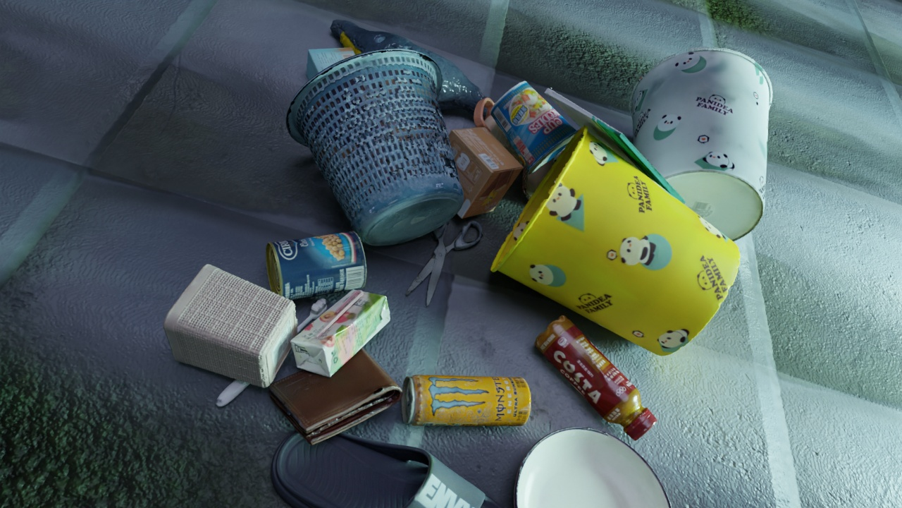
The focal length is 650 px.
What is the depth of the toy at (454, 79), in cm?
108.7
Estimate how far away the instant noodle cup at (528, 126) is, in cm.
95.2
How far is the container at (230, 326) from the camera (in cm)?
71.4
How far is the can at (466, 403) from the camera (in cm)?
76.1
